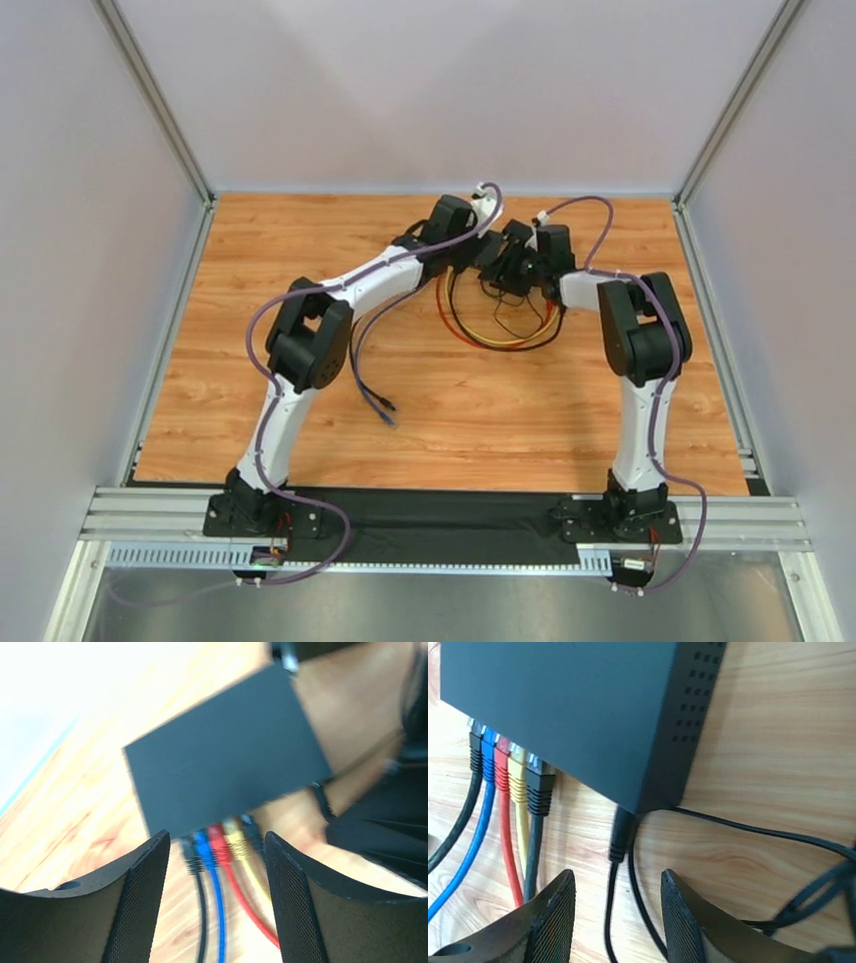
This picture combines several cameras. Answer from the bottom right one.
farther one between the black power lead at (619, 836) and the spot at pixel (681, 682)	The black power lead at (619, 836).
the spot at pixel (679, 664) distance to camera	11.0 cm.
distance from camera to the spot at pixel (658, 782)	12.5 cm.
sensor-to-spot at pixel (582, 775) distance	13.8 cm.
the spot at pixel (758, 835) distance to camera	12.2 cm.
